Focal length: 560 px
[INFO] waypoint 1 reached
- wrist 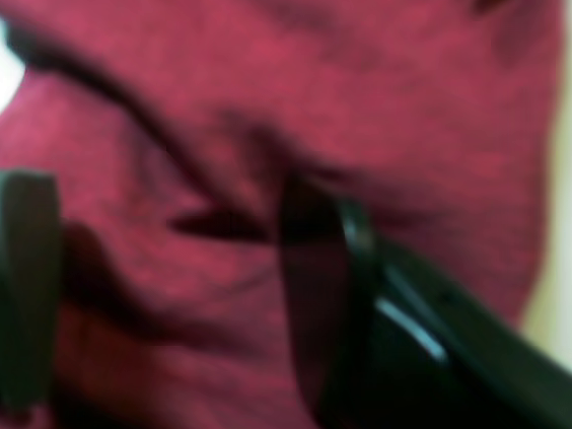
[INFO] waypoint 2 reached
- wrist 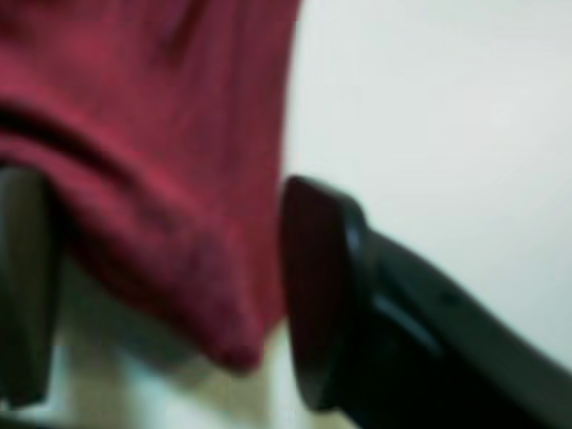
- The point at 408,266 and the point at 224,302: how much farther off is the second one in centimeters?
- roughly 3.4 cm
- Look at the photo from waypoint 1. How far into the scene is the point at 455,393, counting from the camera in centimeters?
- roughly 7.1 cm
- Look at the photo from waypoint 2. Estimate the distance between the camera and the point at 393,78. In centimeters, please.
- roughly 16.9 cm
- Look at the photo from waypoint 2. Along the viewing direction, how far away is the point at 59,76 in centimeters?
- roughly 11.5 cm
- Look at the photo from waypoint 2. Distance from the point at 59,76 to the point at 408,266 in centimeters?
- roughly 8.1 cm
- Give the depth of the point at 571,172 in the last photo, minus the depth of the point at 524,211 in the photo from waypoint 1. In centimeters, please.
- 7.7 cm
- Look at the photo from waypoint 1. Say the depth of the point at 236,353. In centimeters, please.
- roughly 10.4 cm
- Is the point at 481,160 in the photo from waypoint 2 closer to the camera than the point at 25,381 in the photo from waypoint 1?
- nope
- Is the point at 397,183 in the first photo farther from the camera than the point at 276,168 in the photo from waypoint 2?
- nope
